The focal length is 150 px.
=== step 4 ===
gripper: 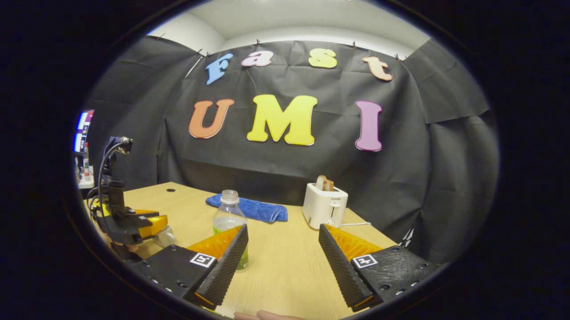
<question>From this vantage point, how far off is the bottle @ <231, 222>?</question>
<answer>0.20 m</answer>
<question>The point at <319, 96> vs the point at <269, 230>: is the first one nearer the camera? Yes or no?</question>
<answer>no</answer>
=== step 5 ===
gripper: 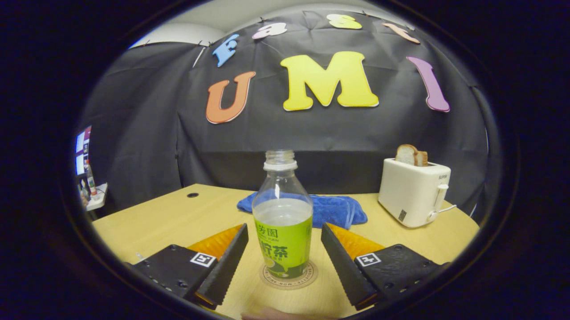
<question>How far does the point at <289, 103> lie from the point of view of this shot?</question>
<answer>0.50 m</answer>
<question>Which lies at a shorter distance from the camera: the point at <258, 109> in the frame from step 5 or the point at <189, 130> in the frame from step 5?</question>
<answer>the point at <258, 109> in the frame from step 5</answer>
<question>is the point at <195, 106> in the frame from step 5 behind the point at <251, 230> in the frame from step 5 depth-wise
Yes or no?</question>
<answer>yes</answer>
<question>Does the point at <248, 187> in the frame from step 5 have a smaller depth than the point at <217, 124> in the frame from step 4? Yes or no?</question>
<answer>yes</answer>
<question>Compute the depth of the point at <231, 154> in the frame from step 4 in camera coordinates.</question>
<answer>0.74 m</answer>
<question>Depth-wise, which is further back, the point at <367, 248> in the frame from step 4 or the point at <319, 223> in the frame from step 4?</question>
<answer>the point at <319, 223> in the frame from step 4</answer>
